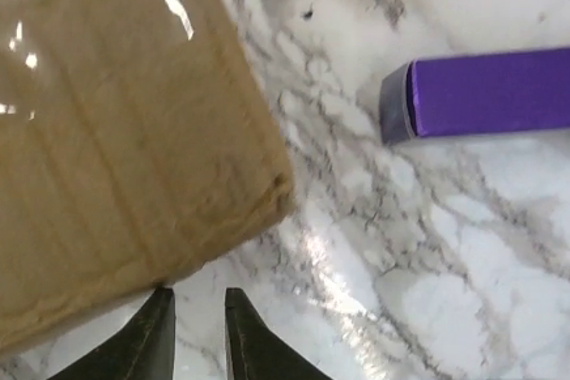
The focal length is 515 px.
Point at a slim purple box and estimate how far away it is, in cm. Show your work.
Pixel: (511, 93)
Opposite edges: (504, 52), (511, 131)
Apparent size = √((511 − 504)² + (131 − 52)²) = 79 px
True size ≈ 3.8 cm
Distance from the camera = focal length × true size / apparent size = 515 × 3.8 / 79 = 24.8 cm
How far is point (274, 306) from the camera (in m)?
0.306
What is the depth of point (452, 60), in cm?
24.4
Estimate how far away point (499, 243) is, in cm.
29.8
